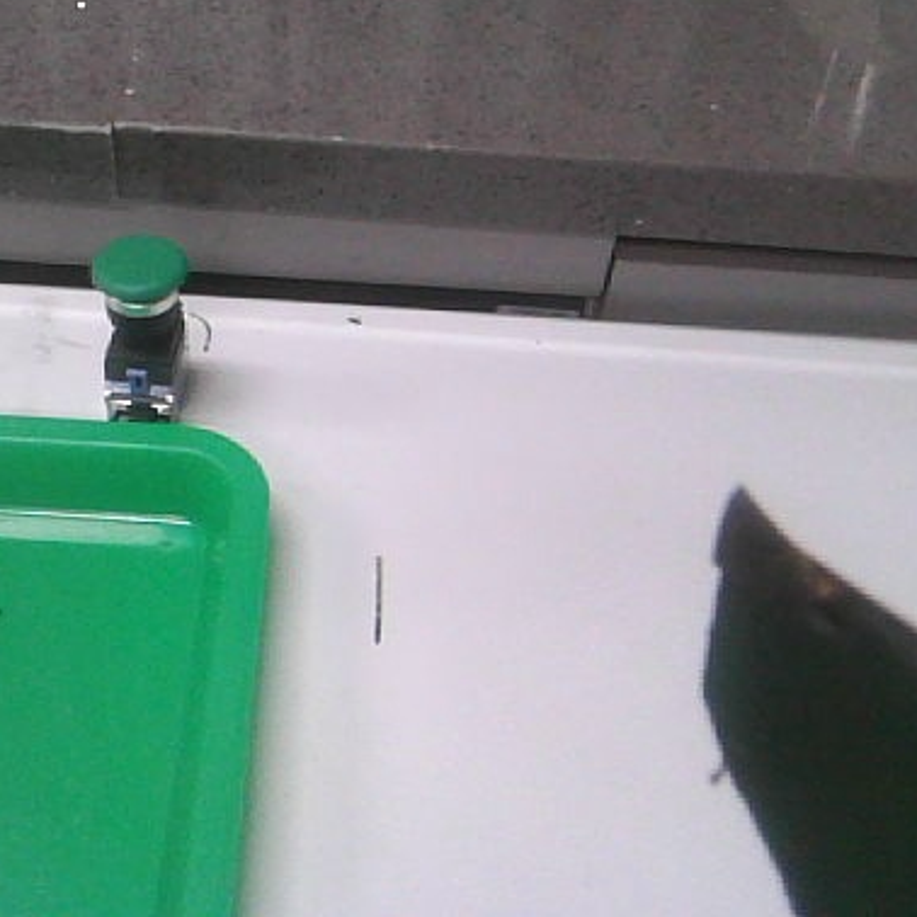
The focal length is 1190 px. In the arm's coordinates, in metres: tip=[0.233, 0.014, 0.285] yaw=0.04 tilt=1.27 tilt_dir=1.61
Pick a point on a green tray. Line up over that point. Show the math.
Green tray: at (90, 554)
Where the gripper would land: below the image
Error right in the image ≈ -0.083 m
Error up in the image ≈ 0.227 m
Image right, in the arm's axes = (cos(yaw), sin(yaw)) = (cos(0.04), sin(0.04)) = (0.999, 0.040)
Image up, in the arm's axes = (-sin(yaw), cos(yaw)) = (-0.040, 0.999)
Move = error right × image right + error up × image up = -0.083 × (0.999, 0.040) + 0.227 × (-0.040, 0.999) = (-0.092, 0.223) m
New position = tip + move = (0.233, 0.014) + (-0.092, 0.223) = (0.141, 0.237) m
Distance to move = √((-0.092)² + 0.223²) = 0.241 m
Lined up before moving (within 0.02 m)? 0.241 ≥ 0.02, so no
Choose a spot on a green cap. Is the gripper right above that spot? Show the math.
Green cap: at (144, 268)
Where the gripper would land: below the image
Error right in the image ≈ -0.064 m
Error up in the image ≈ 0.308 m
Image right, in the arm's axes = (cos(yaw), sin(yaw)) = (cos(0.04), sin(0.04)) = (0.999, 0.040)
Image up, in the arm's axes = (-sin(yaw), cos(yaw)) = (-0.040, 0.999)
Move = error right × image right + error up × image up = -0.064 × (0.999, 0.040) + 0.308 × (-0.040, 0.999) = (-0.076, 0.305) m
New position = tip + move = (0.233, 0.014) + (-0.076, 0.305) = (0.157, 0.319) m
Distance to move = √((-0.076)² + 0.305²) = 0.314 m
Lined up (within 0.02 m)? 0.314 ≥ 0.02, so no
